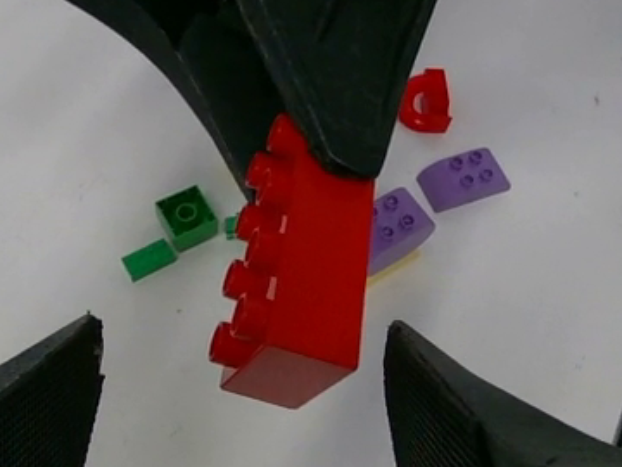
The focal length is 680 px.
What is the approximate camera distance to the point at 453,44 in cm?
58.0

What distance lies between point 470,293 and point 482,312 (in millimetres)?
15

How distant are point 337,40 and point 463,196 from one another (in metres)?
0.348

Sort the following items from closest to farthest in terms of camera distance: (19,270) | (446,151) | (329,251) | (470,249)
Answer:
(329,251) → (19,270) → (470,249) → (446,151)

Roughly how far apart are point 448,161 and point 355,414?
0.195m

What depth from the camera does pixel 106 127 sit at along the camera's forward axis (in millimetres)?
498

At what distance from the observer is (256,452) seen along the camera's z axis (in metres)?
0.402

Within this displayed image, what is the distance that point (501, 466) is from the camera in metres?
0.076

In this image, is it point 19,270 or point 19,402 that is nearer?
point 19,402

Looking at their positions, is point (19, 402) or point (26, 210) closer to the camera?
point (19, 402)

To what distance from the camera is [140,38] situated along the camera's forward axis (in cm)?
20.6

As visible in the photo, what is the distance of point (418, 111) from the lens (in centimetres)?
53.2

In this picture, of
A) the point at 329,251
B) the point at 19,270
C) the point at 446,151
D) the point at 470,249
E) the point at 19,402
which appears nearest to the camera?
the point at 19,402

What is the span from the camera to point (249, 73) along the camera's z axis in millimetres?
200

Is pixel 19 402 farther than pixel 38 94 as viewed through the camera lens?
No

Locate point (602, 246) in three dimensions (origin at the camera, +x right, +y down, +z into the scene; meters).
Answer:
(0.211, 0.010, 0.504)

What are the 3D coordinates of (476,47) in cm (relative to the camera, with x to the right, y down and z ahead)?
(13.9, -15.6, 58.3)

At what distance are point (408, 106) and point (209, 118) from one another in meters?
0.366

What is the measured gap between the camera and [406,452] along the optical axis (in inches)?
4.91

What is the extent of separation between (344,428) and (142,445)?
0.123m

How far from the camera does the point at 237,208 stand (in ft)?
1.573

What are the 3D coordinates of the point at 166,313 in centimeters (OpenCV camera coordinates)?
(-9.4, 5.2, 43.5)

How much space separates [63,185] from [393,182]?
0.239 meters
